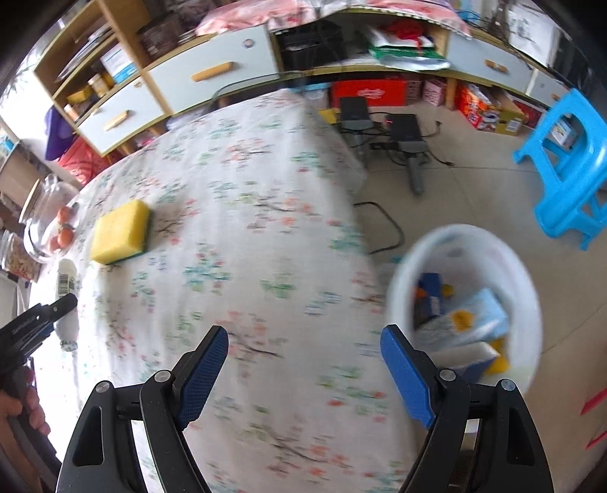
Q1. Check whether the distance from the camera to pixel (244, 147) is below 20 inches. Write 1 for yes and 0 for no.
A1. 1

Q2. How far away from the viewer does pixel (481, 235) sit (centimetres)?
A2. 18.2 centimetres.

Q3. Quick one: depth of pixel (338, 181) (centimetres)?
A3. 21.5 centimetres.

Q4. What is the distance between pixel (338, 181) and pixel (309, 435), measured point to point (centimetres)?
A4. 22.0 centimetres.

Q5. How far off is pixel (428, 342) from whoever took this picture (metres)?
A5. 0.216 metres.

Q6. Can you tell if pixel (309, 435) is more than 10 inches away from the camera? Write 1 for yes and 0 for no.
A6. 0

